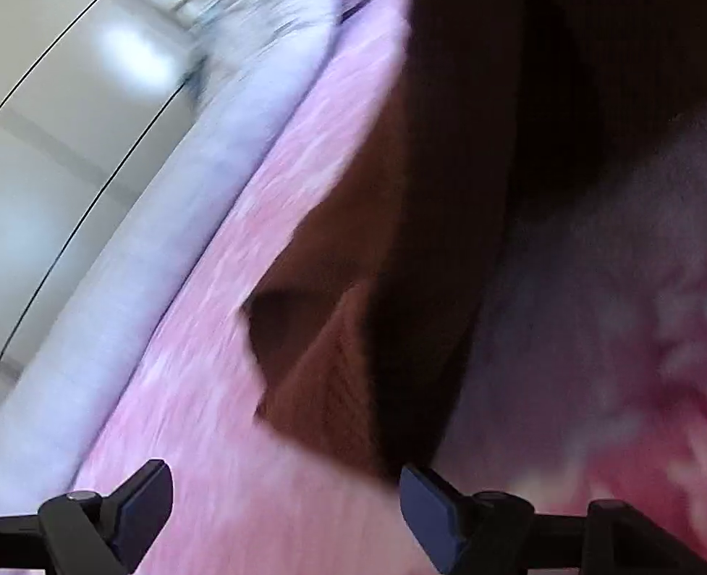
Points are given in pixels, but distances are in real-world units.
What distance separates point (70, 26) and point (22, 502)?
2.054 metres

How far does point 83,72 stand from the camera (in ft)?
6.231

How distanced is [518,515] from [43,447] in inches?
28.87

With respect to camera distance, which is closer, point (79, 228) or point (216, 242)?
point (216, 242)

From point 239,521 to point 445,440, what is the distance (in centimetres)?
14.8

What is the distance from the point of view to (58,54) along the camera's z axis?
6.044ft

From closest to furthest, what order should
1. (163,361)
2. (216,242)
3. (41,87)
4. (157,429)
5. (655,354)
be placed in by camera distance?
(655,354)
(157,429)
(163,361)
(216,242)
(41,87)

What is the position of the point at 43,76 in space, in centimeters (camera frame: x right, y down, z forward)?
(-122.9, -90.3, 180.8)

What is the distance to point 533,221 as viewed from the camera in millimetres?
214

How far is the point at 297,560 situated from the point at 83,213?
78.53 inches

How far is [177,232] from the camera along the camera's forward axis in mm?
767

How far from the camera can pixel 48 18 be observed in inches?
71.61

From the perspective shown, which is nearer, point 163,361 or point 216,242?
point 163,361

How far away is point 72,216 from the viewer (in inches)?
73.06

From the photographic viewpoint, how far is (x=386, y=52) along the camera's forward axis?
2.249ft

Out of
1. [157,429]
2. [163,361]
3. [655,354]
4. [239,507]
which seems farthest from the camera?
[163,361]

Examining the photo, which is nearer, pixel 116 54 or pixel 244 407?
pixel 244 407

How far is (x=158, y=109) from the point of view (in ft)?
6.769

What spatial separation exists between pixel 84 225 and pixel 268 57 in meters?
1.312

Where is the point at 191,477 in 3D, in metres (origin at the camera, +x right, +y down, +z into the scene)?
(-0.119, 0.140, 0.367)

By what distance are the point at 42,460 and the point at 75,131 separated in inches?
65.66

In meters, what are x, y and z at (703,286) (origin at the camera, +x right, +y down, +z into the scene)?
(0.106, -0.003, 0.138)

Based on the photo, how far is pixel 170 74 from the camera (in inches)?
82.68
